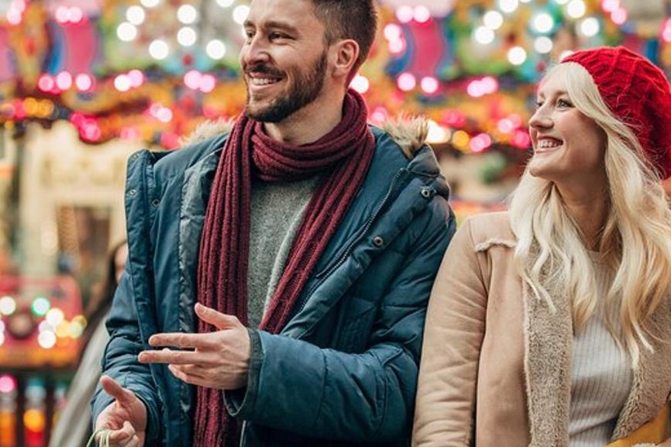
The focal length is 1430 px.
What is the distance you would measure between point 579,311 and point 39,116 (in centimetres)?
704

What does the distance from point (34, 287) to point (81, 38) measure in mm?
5085

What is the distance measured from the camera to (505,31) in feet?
31.4

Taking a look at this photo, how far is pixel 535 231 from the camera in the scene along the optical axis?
9.87 feet

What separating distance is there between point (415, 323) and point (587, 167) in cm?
50

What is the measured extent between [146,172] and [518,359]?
2.91ft

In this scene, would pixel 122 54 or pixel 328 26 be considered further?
pixel 122 54

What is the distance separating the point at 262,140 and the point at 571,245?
69 cm

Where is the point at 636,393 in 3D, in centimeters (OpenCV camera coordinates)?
(61, 35, 289)

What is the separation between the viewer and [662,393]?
2931 millimetres

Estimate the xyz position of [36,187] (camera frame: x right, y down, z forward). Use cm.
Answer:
(-303, -37, 1454)

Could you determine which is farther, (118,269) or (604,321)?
(118,269)

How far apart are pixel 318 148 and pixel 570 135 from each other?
0.53 metres

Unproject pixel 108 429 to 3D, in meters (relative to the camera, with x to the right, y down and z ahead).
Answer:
(-0.43, 0.39, 2.73)

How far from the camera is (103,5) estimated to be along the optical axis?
9185 millimetres

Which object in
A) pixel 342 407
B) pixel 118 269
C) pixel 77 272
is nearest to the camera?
pixel 342 407

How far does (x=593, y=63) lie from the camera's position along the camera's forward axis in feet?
9.95

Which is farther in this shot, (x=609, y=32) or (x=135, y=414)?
(x=609, y=32)

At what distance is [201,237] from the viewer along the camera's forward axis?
2966 millimetres

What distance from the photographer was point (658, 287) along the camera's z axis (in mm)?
2950

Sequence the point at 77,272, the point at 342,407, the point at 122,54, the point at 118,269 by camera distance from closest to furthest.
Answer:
the point at 342,407, the point at 118,269, the point at 122,54, the point at 77,272

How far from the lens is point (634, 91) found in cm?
303

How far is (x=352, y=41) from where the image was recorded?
3.07 meters
